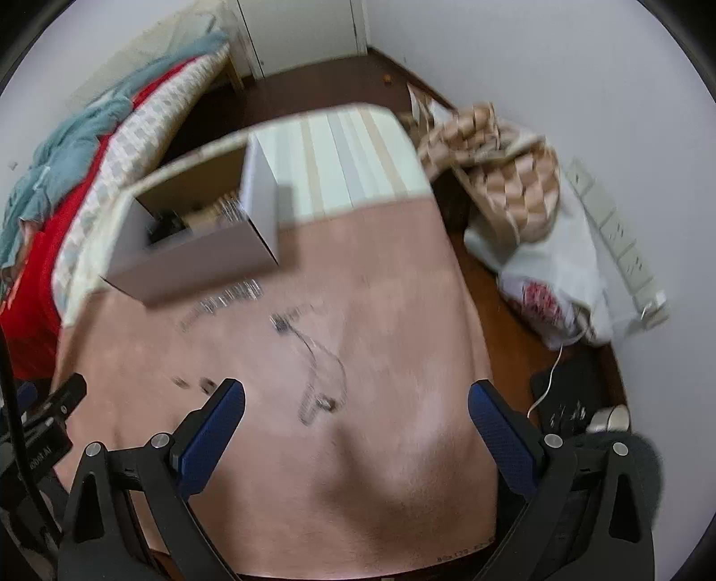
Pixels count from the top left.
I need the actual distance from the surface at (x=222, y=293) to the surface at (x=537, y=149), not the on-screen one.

70.4 cm

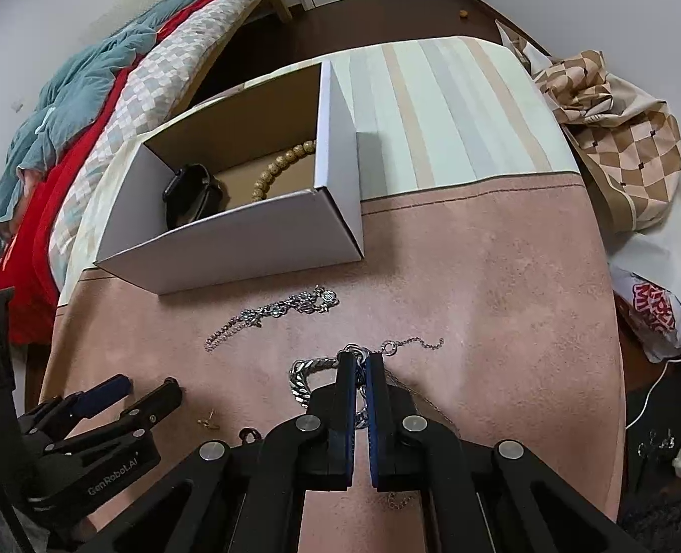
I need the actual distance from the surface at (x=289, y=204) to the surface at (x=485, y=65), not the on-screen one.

23.5 cm

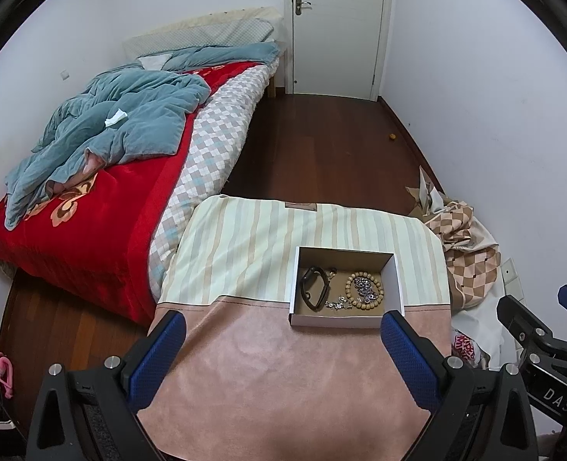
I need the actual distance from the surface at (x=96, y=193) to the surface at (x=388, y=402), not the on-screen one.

84.4 cm

